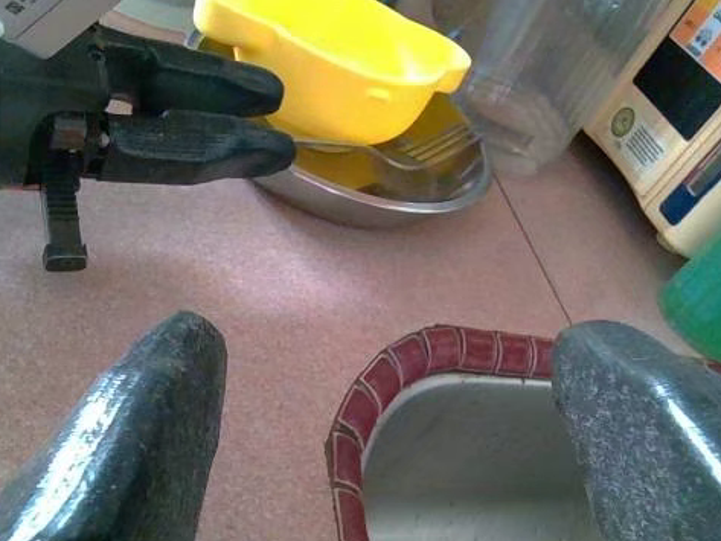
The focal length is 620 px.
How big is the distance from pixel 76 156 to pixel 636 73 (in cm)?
36.1

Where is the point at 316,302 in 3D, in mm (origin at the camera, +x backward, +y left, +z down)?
(-250, 18, 13)

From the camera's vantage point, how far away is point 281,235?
0.272m

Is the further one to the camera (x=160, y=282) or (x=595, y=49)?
(x=595, y=49)

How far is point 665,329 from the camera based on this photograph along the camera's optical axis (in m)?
0.346

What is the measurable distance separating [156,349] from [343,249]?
0.201 metres

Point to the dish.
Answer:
(386, 191)

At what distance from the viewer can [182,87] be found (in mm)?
236

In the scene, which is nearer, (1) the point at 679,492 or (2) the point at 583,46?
(1) the point at 679,492

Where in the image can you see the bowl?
[333, 54]

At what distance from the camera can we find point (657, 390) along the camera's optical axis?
0.073 metres

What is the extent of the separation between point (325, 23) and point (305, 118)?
0.258 ft

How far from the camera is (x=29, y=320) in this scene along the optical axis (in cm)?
19.2

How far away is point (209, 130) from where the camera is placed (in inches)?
8.18

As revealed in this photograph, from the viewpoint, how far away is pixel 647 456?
7.4cm

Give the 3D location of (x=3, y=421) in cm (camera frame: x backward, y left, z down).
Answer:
(-16.6, 10.1, 4.2)

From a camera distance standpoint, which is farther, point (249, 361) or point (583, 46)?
point (583, 46)

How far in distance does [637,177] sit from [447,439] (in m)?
0.213

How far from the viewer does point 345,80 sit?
0.897 feet
